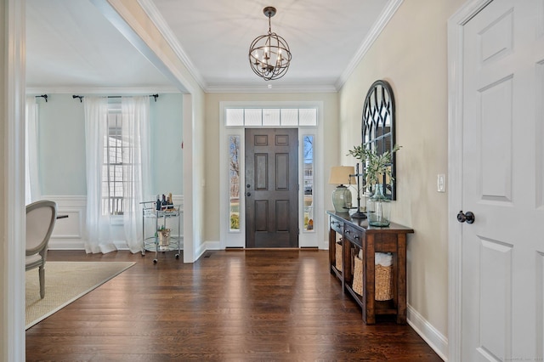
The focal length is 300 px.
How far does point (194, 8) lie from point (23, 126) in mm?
1917

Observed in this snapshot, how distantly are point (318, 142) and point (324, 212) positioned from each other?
119cm

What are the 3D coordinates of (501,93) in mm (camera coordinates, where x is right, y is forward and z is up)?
(1151, 1496, 438)

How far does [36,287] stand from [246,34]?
363 cm

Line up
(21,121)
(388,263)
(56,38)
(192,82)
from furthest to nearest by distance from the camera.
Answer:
(192,82), (56,38), (388,263), (21,121)

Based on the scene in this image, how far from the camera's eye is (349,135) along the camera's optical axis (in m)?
4.33

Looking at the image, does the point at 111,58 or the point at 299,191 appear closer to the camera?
the point at 111,58

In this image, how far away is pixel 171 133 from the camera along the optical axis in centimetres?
501

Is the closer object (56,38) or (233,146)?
(56,38)

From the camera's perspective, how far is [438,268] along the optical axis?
2.04m

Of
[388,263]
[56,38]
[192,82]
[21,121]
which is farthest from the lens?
[192,82]

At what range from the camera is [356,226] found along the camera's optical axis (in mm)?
2578

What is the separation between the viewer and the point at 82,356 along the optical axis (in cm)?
201

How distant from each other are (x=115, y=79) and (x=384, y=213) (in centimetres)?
437

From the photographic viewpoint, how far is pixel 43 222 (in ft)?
9.69

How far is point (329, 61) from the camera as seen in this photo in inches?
161

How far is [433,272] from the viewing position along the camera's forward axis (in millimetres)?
2098

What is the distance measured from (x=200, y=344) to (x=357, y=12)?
10.5 feet

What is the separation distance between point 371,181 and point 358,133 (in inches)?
56.0

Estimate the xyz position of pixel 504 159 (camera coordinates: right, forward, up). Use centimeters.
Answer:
(116, 148, 11)

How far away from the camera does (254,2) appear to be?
271 cm

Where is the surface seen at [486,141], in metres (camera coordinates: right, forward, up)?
(1.16, 1.60, 0.21)

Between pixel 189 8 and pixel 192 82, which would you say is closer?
pixel 189 8
